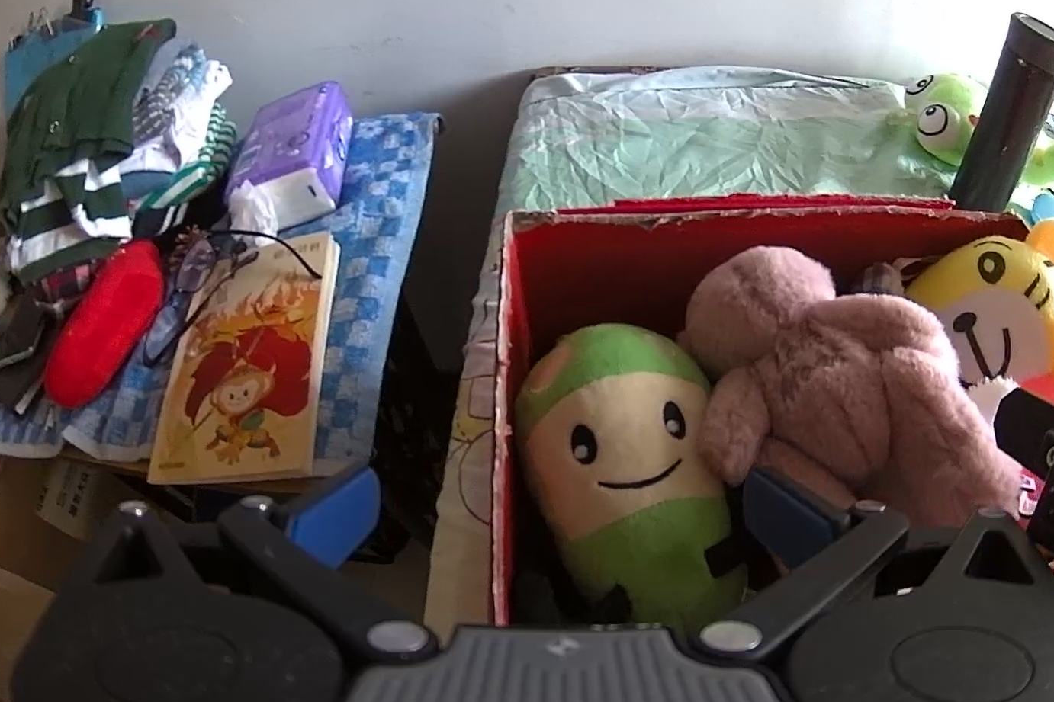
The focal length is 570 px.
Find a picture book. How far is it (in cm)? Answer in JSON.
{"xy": [245, 368], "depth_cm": 36.4}
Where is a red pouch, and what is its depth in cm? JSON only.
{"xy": [104, 322], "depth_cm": 35.4}
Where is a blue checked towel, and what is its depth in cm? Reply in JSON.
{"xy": [390, 223], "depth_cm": 45.8}
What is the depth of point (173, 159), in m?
0.423
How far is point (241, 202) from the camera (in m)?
0.419
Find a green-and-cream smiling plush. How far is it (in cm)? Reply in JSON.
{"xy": [627, 459], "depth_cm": 18.1}
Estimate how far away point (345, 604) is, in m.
0.065
